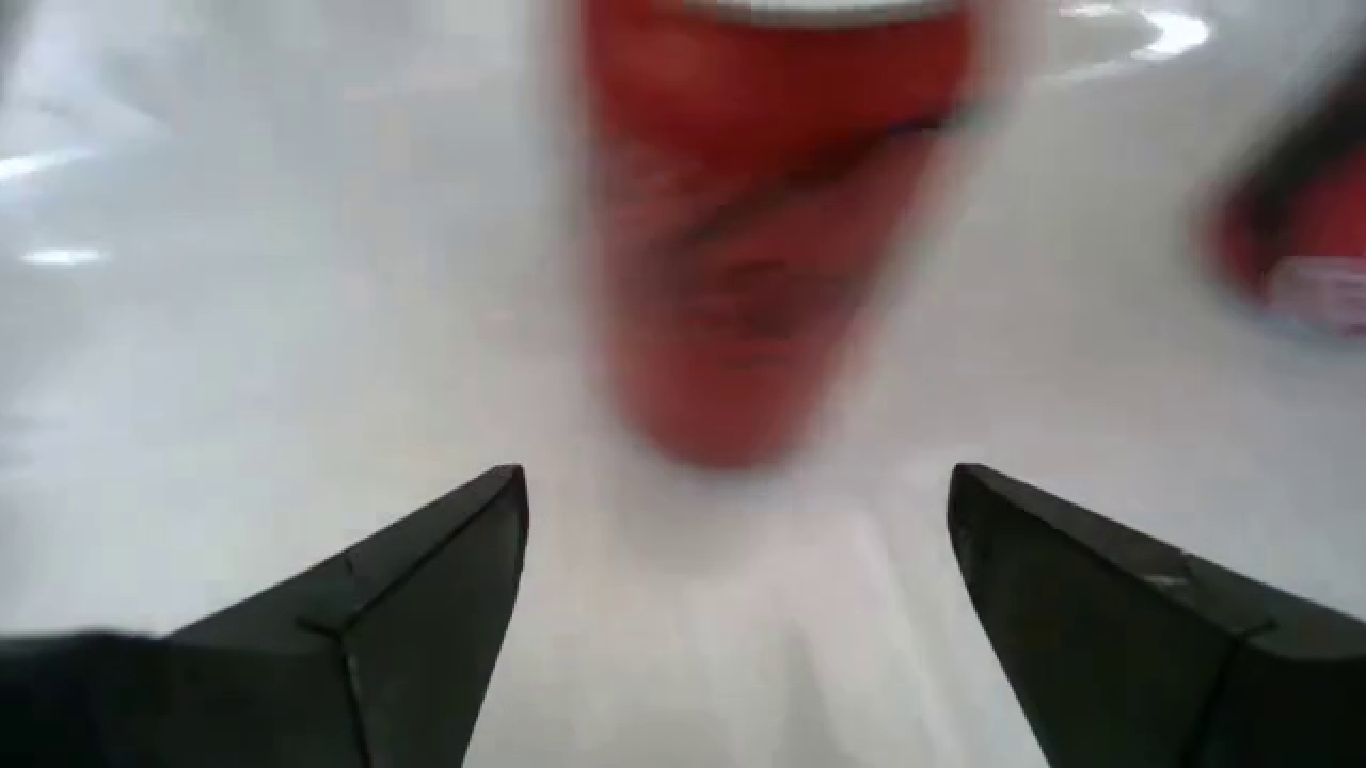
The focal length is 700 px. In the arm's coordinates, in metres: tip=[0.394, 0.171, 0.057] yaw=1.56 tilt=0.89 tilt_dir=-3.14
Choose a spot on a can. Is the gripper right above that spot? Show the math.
Can: pixel (1292, 214)
Going straight down, the gripper lands at: (729, 598)
Gap right in the image ~ 0.163 m
Gap up in the image ~ 0.103 m
Image right, in the arm's axes = (cos(yaw), sin(yaw)) = (cos(1.56), sin(1.56)) = (0.011, 1.000)
Image up, in the arm's axes = (-sin(yaw), cos(yaw)) = (-1.000, 0.011)
Move = gap right * image right + gap up * image up = 0.163 * (0.011, 1.000) + 0.103 * (-1.000, 0.011) = (-0.101, 0.164) m
Target = tip + move = (0.394, 0.171) + (-0.101, 0.164) = (0.293, 0.335) m
Length of the move = sqrt((-0.101)**2 + 0.164**2) = 0.193 m
Lined up (within 0.02 m)? 0.193 >= 0.02, so no
